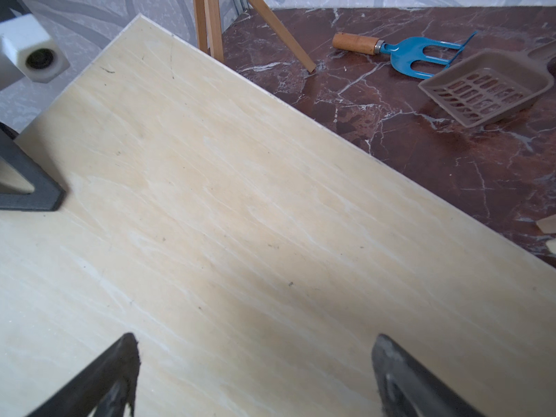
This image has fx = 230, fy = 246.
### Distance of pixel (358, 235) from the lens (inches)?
The range from the camera to pixel (358, 235) is 6.6 in.

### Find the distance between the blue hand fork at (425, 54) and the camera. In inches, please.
As far as I can tell, the blue hand fork at (425, 54) is 14.9 in from the camera.

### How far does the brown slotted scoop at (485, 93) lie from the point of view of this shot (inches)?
Measured from the camera, the brown slotted scoop at (485, 93) is 12.6 in away.

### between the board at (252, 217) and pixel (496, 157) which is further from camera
Comparing pixel (496, 157) and the board at (252, 217), the more distant object is pixel (496, 157).

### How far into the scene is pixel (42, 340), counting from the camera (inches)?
Pixel (42, 340) appears at a camera distance of 5.1 in.

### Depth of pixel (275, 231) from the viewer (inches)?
Looking through the camera, pixel (275, 231) is about 6.5 in away.

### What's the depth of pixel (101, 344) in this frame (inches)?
The photo places pixel (101, 344) at a depth of 5.3 in.

